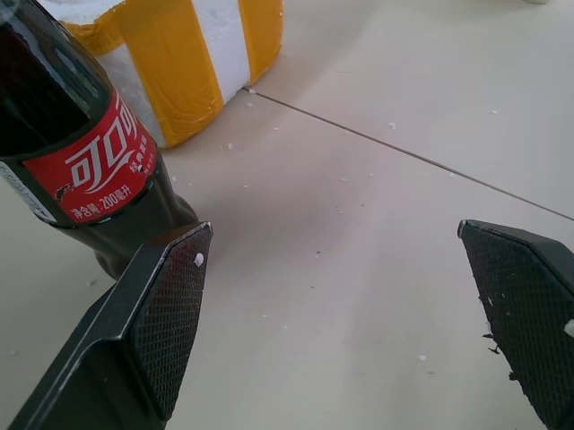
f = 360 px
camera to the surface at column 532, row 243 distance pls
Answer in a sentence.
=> The camera is separated from the surface at column 532, row 243 by 7.5 cm.
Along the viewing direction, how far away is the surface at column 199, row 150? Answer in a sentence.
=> Seen from the camera, the surface at column 199, row 150 lies at a depth of 26.9 cm.
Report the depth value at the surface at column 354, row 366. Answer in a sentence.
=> From the look of it, the surface at column 354, row 366 is 17.5 cm from the camera.
